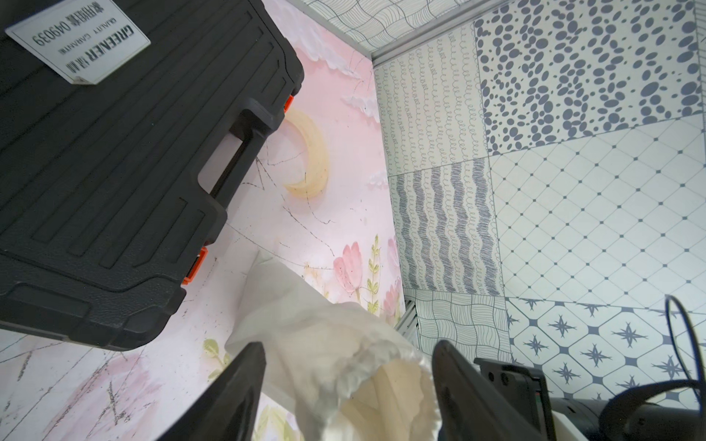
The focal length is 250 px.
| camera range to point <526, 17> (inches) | 22.4 |
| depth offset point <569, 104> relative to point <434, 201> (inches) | -7.8 |
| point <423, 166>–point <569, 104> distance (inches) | 13.5 |
